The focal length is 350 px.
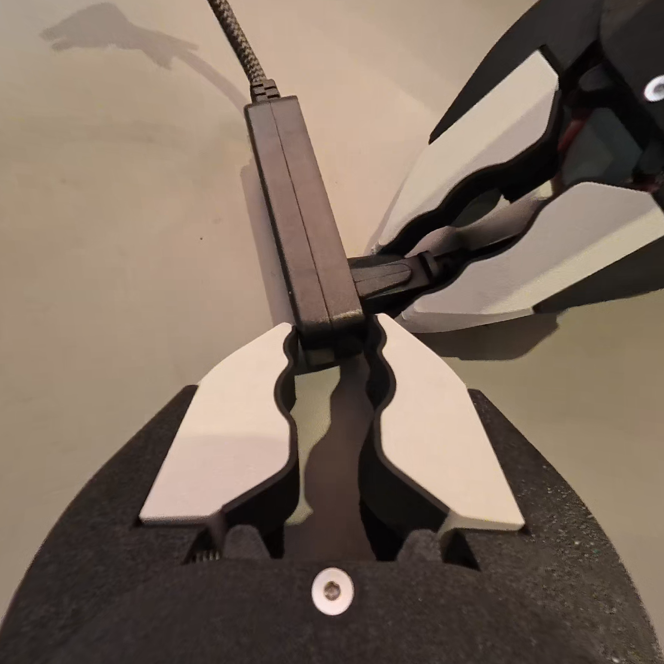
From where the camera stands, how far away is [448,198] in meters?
0.13

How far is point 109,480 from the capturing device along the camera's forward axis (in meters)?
0.07

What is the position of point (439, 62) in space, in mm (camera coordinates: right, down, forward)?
(69, -170, 227)

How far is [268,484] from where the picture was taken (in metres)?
0.07

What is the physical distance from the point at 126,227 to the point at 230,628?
17.9cm

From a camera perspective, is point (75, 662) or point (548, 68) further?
point (548, 68)

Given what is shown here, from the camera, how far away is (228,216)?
0.585 feet

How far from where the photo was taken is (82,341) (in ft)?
0.50

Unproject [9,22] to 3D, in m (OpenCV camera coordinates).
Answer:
(-0.190, -0.182, 0.218)

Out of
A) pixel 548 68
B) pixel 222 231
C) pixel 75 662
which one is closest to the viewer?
pixel 75 662

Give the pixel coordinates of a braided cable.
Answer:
(223, 12)

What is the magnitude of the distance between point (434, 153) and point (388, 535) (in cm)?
14.7

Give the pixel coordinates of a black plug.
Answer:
[383,282]

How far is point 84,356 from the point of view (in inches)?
5.88

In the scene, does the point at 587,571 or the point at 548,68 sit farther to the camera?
the point at 548,68

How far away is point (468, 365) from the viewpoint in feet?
0.51

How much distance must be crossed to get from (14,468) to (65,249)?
9.8cm

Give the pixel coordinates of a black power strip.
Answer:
[303,213]

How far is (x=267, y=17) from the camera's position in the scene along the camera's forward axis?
233 mm

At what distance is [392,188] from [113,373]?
163 millimetres
